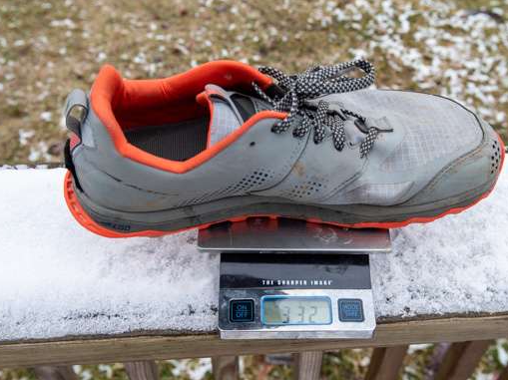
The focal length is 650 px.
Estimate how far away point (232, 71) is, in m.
0.452
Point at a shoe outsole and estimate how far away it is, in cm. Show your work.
Location: (154, 233)
Opposite edges: (76, 218), (492, 189)
Apparent size = √((492 - 76)² + (218 - 189)²) = 417 px
Actual size ≈ 28.7 cm
Depth = focal length · actual size / apparent size = 650 · 28.7 / 417 = 44.7 cm
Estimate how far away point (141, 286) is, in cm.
46.2
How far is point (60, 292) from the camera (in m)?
0.456
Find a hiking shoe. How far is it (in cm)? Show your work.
Location: (268, 150)
Opposite edges: (65, 150), (502, 153)
Apparent size = √((502 - 65)² + (153 - 150)²) = 437 px
Actual size ≈ 30.3 cm
Depth = focal length · actual size / apparent size = 650 · 30.3 / 437 = 45.1 cm
